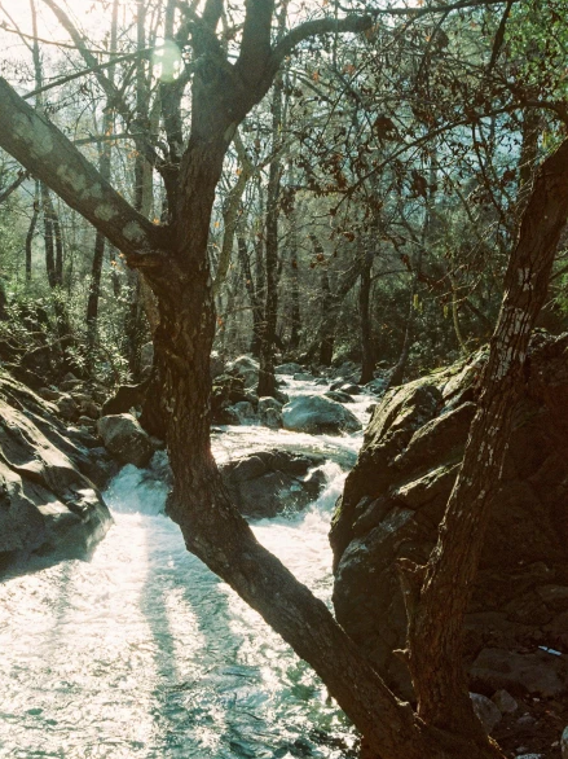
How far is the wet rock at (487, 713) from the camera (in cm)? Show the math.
Edges: (470, 692), (493, 731)
Real span: about 30.4 cm
Span in the image = sqrt((493 - 470)^2 + (731 - 692)^2) = 45 px
Focal length: about 750 px
Distance = focal length * real span / span in the image = 750 * 30.4 / 45 = 506.7 cm
